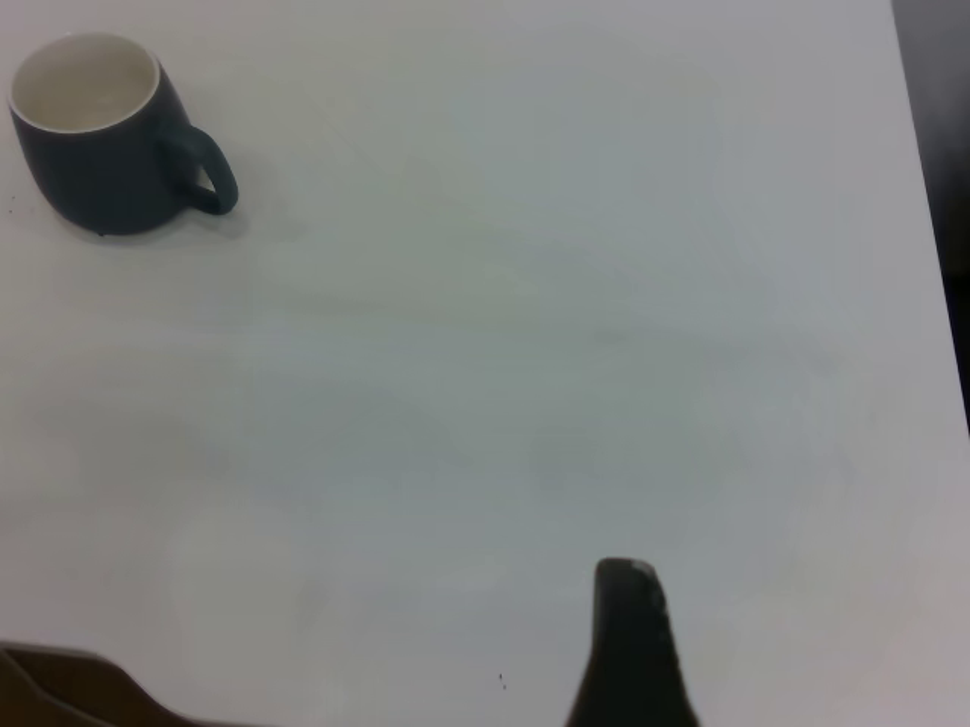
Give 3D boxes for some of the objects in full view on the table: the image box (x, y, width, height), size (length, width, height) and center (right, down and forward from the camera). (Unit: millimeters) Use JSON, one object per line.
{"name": "dark blue mug", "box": [9, 33, 229, 202], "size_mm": [105, 67, 95], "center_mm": [-201, -126, 538]}

